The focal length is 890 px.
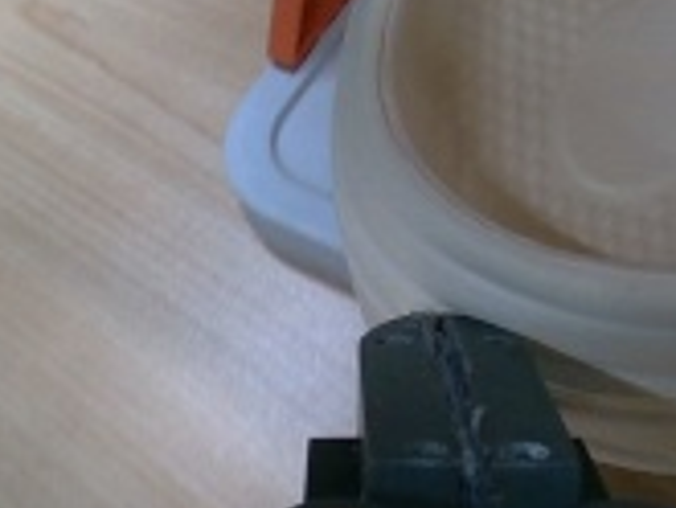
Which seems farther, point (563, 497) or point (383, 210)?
point (383, 210)

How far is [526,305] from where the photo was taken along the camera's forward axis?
0.303 ft

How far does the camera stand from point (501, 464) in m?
0.074

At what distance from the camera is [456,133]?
0.108m

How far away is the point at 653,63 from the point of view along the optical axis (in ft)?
0.353

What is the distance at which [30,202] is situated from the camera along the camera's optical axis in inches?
7.71

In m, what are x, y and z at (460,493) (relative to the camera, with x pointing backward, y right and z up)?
(-0.077, 0.011, -0.021)

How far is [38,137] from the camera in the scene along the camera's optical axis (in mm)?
205

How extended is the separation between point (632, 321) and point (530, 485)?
0.022m

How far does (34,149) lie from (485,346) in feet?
0.465

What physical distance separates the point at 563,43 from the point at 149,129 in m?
0.111

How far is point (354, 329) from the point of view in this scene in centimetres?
16.3

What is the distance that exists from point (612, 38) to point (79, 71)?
0.455ft

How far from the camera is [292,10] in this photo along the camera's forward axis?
0.176m

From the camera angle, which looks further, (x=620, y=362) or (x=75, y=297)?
(x=75, y=297)

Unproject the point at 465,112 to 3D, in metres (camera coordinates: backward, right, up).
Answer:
(-0.109, 0.015, 0.017)

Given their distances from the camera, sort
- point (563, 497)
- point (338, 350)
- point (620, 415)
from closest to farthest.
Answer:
point (563, 497) → point (620, 415) → point (338, 350)

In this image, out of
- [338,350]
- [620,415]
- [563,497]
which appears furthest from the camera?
[338,350]

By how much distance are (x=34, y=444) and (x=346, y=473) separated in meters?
0.097

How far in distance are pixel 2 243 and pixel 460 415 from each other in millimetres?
137

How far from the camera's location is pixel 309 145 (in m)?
0.174

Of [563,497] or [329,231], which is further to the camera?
[329,231]

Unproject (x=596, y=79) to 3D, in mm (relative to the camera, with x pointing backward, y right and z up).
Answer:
(-109, 31, 21)
